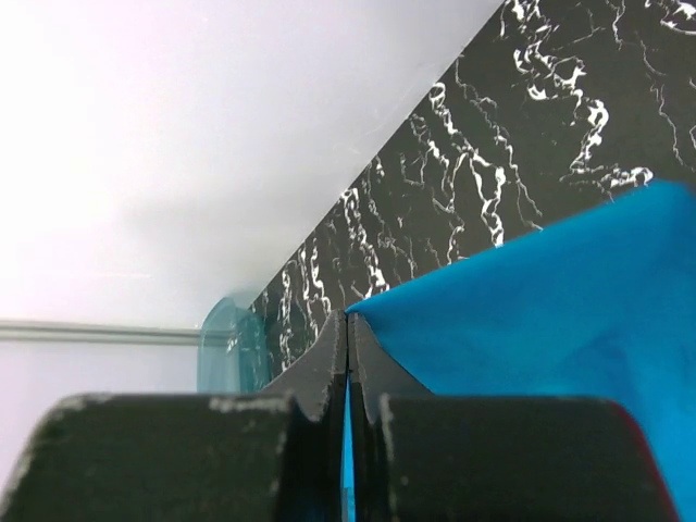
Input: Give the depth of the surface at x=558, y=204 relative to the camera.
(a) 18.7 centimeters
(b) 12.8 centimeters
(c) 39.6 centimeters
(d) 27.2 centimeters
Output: c
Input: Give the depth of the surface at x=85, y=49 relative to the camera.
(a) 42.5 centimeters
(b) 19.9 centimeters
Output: a
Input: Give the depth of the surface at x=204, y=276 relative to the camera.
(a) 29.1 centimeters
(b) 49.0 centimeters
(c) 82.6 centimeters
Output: c
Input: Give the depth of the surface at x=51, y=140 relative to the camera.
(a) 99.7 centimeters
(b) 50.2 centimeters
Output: b
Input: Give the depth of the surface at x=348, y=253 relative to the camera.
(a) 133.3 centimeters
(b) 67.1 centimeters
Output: b
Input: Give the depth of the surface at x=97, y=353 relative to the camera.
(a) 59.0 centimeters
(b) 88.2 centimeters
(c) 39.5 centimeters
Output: b
